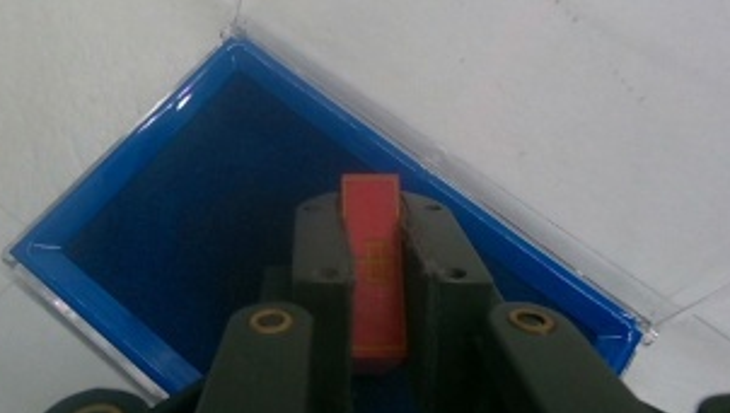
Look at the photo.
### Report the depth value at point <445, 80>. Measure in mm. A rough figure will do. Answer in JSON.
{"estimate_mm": 170}

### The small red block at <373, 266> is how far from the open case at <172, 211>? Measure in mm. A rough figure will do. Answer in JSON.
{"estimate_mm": 60}

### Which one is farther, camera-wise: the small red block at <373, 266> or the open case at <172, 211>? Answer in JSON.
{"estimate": "open case"}

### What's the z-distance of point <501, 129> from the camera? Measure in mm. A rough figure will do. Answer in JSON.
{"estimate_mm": 168}

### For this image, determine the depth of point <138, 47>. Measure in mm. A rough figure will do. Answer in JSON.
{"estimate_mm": 159}

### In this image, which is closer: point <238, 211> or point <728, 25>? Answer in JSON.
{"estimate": "point <238, 211>"}

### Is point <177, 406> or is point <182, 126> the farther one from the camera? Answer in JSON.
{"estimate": "point <182, 126>"}

